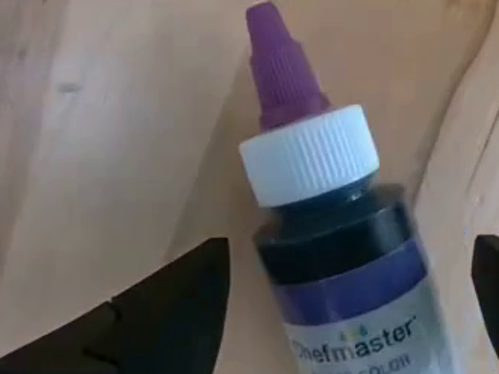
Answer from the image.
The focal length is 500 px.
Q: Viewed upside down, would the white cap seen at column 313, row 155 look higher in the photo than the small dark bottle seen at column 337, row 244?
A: no
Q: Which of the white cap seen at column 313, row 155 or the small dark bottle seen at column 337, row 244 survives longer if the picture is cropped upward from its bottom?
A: the white cap
